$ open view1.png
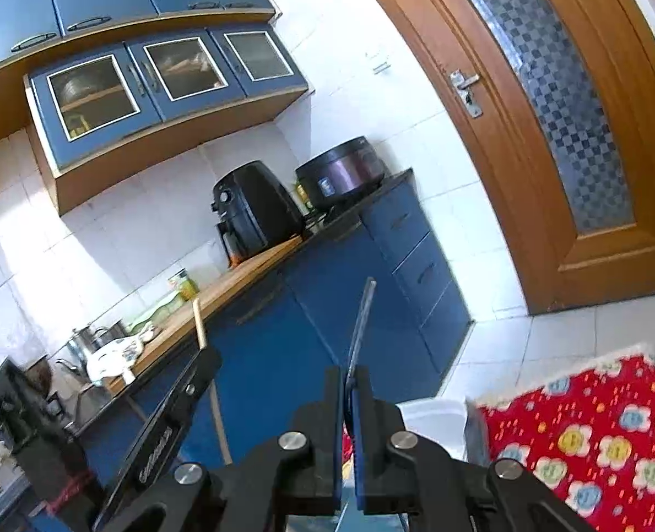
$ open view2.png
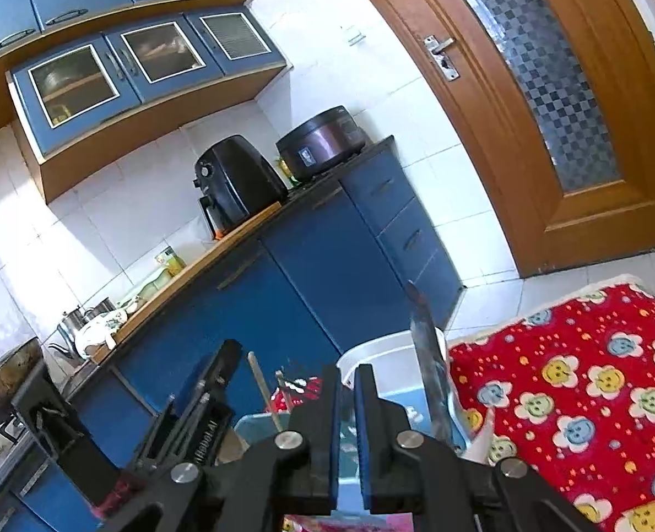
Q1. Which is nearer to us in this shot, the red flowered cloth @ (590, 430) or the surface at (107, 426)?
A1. the red flowered cloth @ (590, 430)

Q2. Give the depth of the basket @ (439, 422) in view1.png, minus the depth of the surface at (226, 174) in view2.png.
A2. -65.9 cm

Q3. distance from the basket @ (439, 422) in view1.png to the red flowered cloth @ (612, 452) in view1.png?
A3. 20.7 cm

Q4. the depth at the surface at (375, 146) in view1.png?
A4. 137.2 cm

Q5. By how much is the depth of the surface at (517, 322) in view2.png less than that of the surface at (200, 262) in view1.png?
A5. 87.1 cm

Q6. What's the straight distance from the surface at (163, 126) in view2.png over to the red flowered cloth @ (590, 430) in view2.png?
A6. 144.8 cm

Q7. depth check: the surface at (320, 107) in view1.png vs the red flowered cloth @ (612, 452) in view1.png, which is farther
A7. the surface at (320, 107) in view1.png

